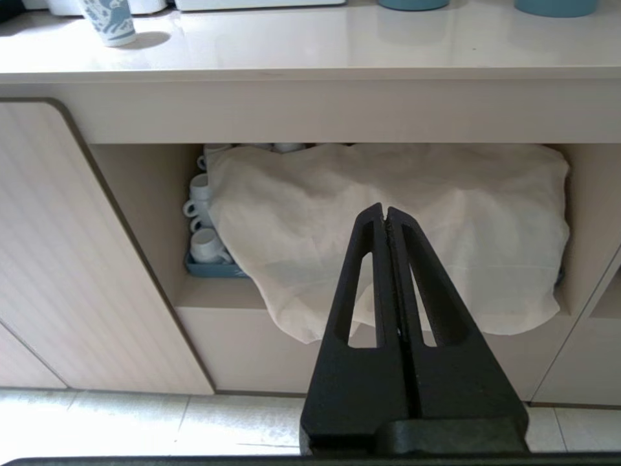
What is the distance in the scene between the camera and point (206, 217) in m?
0.927

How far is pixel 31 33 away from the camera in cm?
69.2

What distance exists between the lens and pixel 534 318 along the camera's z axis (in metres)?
0.782

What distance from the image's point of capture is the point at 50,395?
119.9 cm

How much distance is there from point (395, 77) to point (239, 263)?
489 millimetres

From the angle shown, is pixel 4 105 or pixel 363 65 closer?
pixel 363 65

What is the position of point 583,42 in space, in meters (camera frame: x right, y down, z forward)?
(0.351, -0.246, 0.510)

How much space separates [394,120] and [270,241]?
0.397 m

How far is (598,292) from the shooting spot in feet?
2.347

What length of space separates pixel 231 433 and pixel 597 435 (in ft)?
2.960

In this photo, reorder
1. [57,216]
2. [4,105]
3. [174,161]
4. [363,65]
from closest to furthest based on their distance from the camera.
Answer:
[363,65] → [4,105] → [57,216] → [174,161]

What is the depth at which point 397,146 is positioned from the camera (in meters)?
0.840

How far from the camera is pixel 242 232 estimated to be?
85.6cm

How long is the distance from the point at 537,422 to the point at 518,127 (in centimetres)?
82.3

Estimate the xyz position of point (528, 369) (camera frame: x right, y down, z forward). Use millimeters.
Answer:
(496, 310, 913)

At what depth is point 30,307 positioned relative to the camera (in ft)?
3.039

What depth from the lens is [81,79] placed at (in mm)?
565

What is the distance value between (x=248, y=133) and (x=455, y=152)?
0.435 metres

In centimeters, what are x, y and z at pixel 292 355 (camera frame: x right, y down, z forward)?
(-3.9, 28.0, 97.4)

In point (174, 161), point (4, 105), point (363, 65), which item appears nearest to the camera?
point (363, 65)

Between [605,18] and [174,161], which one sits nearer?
[605,18]

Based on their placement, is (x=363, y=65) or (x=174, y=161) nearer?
(x=363, y=65)

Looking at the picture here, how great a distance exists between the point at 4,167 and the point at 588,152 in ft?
3.122
